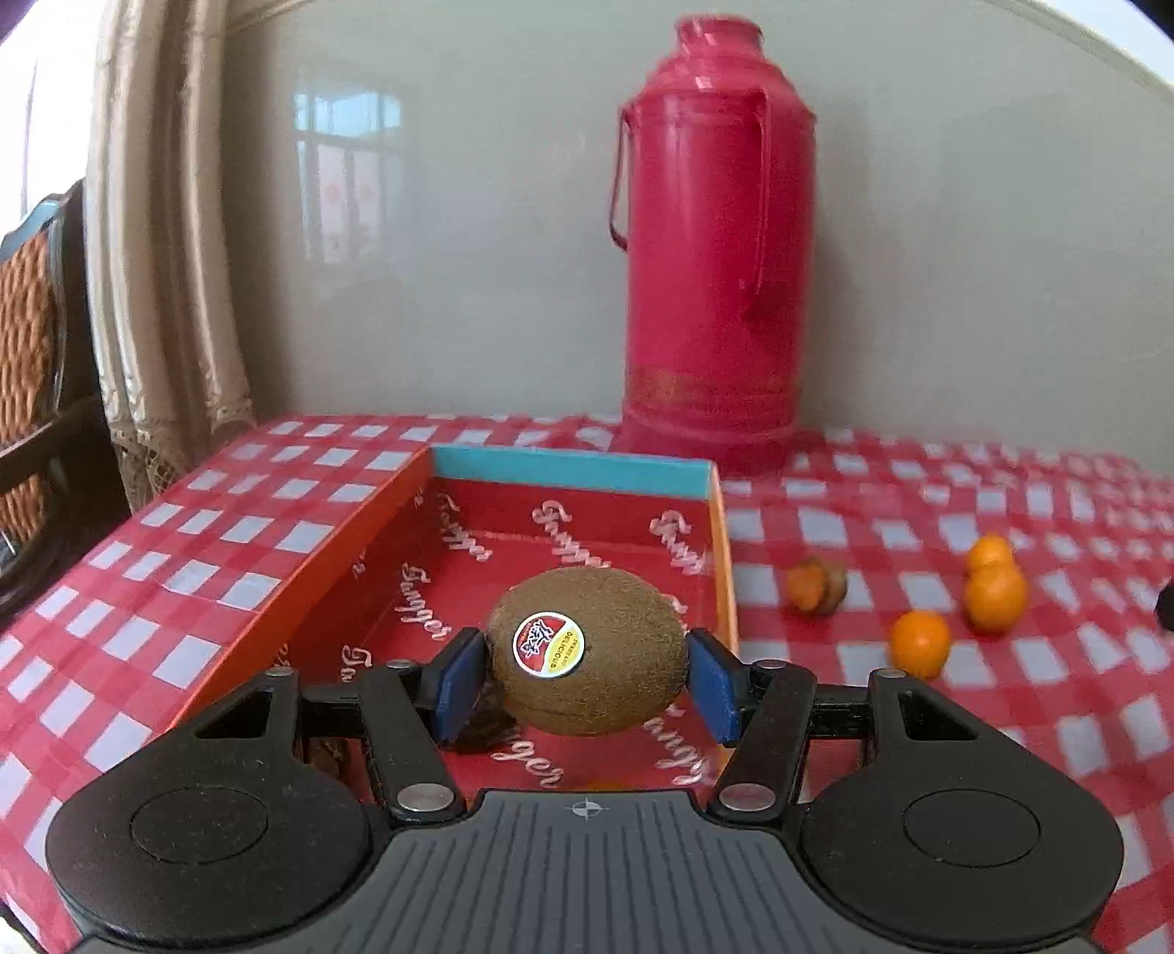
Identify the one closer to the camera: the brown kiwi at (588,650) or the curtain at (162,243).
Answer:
brown kiwi
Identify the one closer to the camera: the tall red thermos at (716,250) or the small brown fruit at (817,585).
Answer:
small brown fruit
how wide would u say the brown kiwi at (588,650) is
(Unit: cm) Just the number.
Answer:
4.9
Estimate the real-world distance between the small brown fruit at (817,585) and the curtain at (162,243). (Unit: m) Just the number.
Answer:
0.689
